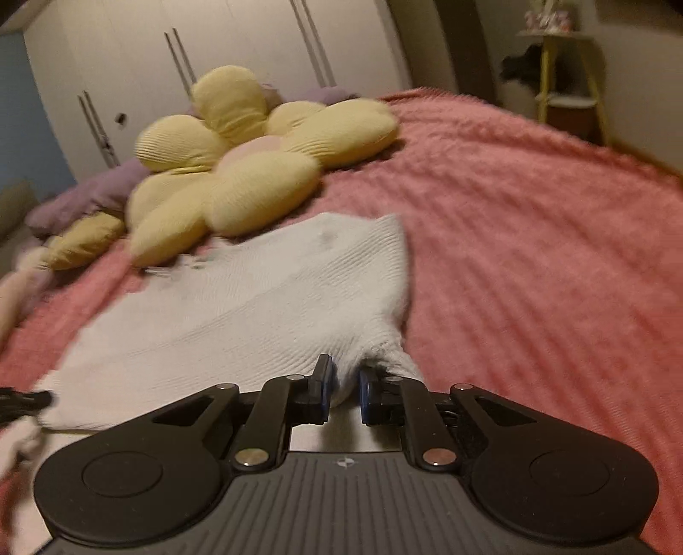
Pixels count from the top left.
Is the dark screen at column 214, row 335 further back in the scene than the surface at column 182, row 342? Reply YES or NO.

not in view

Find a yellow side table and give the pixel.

column 546, row 74

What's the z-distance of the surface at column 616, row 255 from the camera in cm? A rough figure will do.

15

